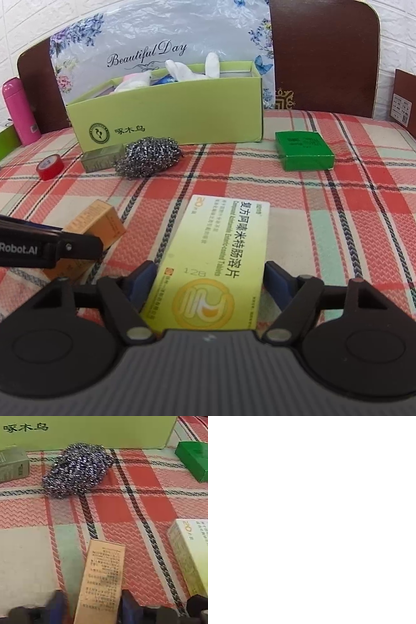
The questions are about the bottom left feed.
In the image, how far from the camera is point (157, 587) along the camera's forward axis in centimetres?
18.9

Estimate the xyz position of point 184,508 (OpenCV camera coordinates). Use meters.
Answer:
(0.084, -0.012, 0.262)

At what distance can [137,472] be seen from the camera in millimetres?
283

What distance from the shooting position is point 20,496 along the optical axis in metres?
0.222

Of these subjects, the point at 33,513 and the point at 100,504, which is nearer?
the point at 33,513

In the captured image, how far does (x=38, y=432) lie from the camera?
0.252 m

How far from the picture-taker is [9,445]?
0.250m

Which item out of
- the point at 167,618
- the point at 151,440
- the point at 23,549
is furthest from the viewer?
the point at 151,440

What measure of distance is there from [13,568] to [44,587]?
0.027m

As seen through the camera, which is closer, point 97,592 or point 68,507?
point 97,592

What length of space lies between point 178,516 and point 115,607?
5.74 inches

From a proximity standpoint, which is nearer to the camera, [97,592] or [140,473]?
[97,592]

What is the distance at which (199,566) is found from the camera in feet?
0.614

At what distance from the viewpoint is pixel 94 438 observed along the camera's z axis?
0.283 m

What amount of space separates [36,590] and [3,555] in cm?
3.8

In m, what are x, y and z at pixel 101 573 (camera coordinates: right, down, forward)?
(-0.001, 0.030, 0.144)

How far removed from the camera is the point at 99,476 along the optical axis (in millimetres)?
228

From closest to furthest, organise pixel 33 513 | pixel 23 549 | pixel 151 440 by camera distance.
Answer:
pixel 23 549
pixel 33 513
pixel 151 440

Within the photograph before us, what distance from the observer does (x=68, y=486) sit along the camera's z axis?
21.3cm

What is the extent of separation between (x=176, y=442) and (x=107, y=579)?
0.278 meters

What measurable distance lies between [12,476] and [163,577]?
161mm

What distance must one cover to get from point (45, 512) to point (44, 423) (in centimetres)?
9.8

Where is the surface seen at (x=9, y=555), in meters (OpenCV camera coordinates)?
(-0.070, 0.026, 0.182)
